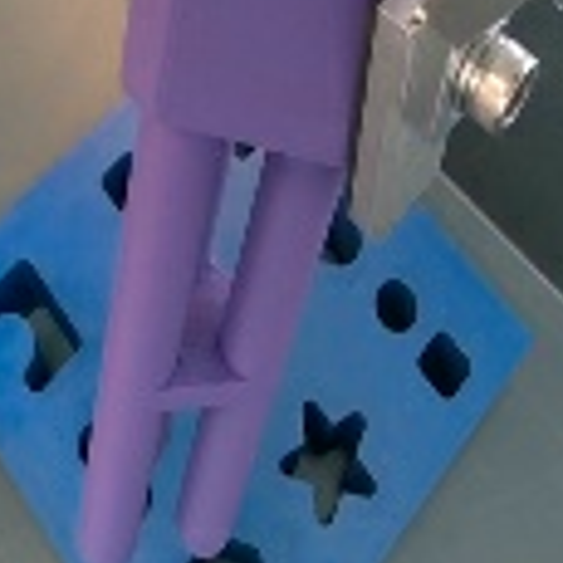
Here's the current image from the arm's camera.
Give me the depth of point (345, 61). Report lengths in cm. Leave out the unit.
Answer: 11.9
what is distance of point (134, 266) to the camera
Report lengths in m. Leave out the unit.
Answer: 0.147
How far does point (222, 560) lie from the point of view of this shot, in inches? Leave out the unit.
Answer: 15.9
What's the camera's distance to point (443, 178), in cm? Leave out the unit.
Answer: 49.1
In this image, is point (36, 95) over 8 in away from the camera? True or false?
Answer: True.
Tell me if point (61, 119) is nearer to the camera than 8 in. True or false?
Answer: False.
